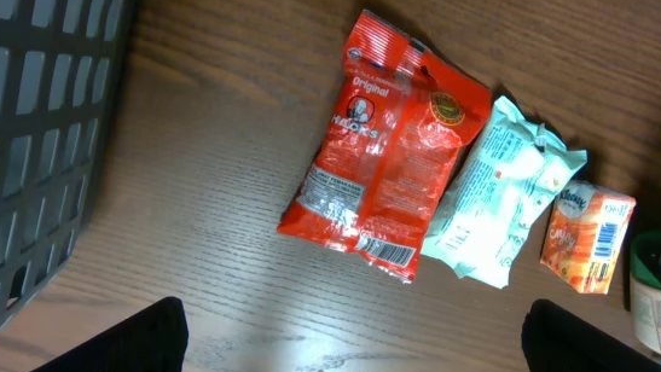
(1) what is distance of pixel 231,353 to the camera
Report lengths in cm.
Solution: Pixel 231,353 sits about 33.5 cm away.
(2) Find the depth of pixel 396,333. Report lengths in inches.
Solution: About 13.2 in.
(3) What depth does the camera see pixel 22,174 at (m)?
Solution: The camera is 0.180 m from pixel 22,174.
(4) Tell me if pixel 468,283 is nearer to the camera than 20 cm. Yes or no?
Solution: no
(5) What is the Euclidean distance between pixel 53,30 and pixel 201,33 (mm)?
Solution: Straight line: 117 mm.
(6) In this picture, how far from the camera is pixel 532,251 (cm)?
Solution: Looks like 32.0 cm.
